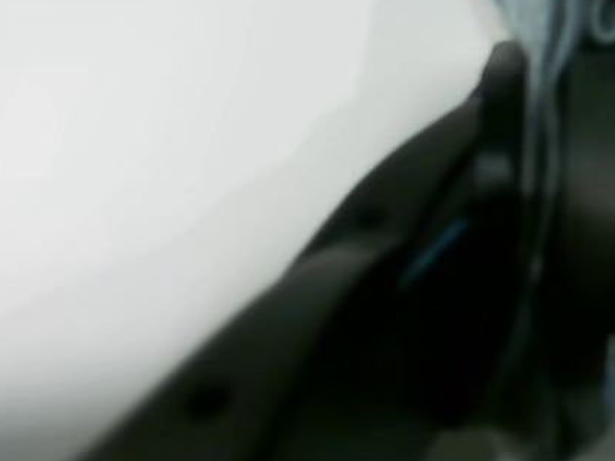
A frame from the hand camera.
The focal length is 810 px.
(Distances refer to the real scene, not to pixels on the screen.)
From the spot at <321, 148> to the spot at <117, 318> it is 3.9 cm.
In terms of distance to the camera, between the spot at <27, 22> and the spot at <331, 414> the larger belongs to the spot at <27, 22>.
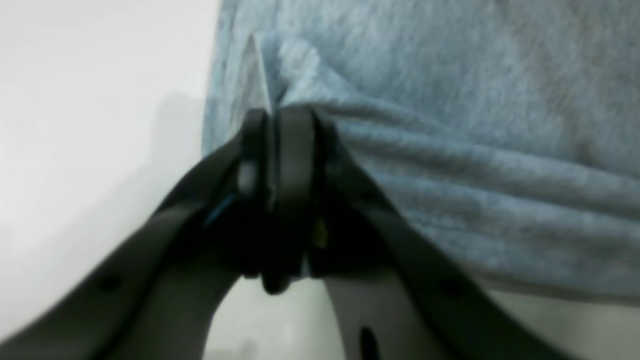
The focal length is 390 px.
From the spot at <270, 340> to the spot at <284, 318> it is 1.2 cm.
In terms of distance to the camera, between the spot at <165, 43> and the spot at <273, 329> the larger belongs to the spot at <273, 329>.
